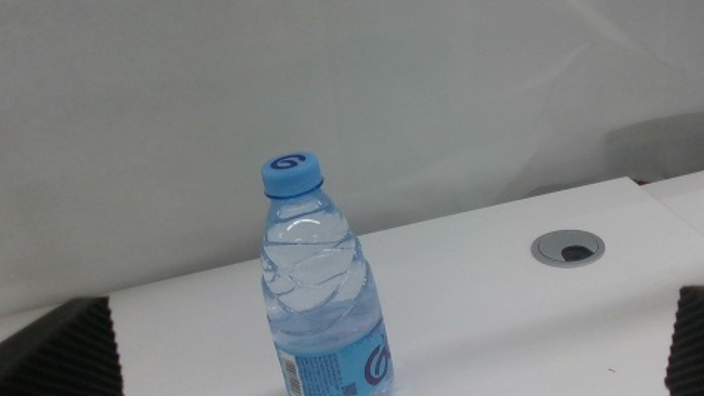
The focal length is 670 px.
The left/right gap between the gripper fingers and the bottle at 319,288 measures 4 cm to the left.
In the gripper's forward direction, the gap from the tips to the bottle at 319,288 measures 22 cm.
